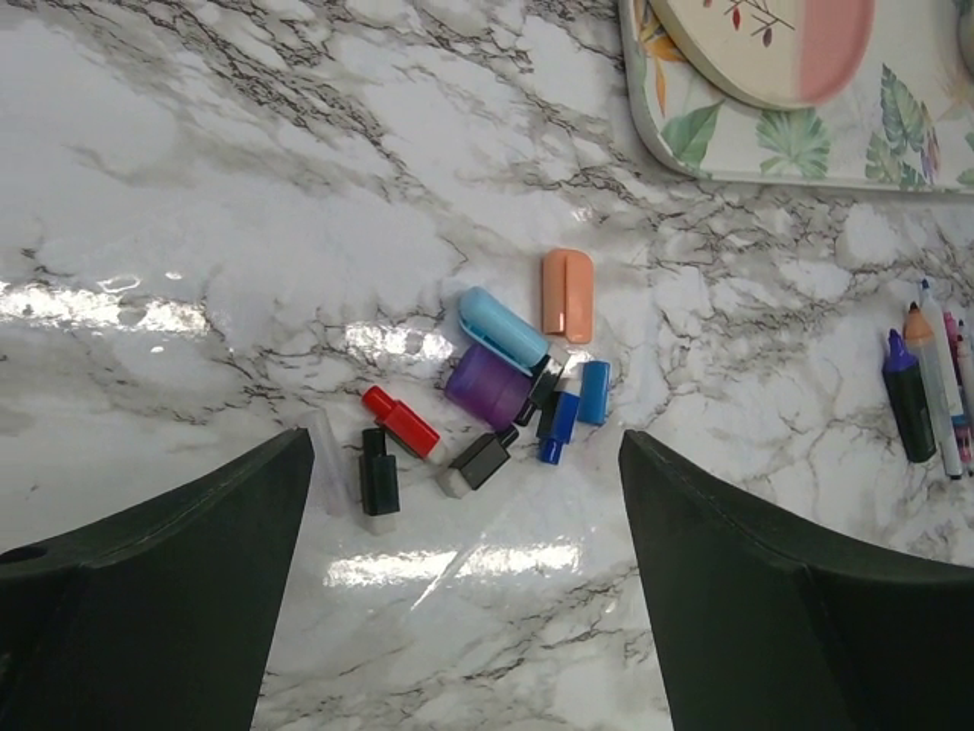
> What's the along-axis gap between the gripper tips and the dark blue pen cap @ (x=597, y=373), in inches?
4.0 inches.
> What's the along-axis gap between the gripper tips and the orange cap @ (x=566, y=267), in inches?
5.1 inches.
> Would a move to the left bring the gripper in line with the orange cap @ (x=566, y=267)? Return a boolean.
False
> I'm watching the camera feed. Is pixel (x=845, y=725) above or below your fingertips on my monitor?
Below.
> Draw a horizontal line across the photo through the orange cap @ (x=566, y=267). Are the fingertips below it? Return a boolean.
True.
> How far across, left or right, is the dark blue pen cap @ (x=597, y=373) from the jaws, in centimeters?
5.8 centimeters right.
